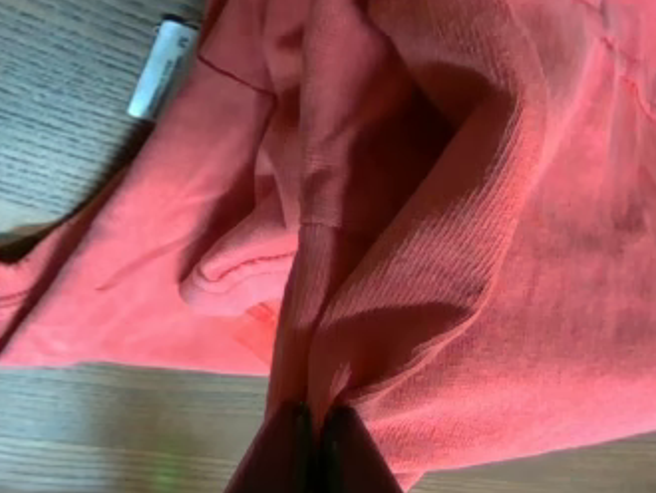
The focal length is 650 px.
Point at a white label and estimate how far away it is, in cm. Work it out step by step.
Location: (171, 50)
Endpoints: (144, 119), (182, 24)
Size in the image = √((182 − 144)² + (119 − 24)²) = 102 px
True size ≈ 3.1 cm
Distance = focal length × true size ÷ size in the image = 650 × 3.1 ÷ 102 = 19.8 cm
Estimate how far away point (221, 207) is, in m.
0.203
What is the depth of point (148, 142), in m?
0.187
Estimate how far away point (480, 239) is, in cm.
11.4
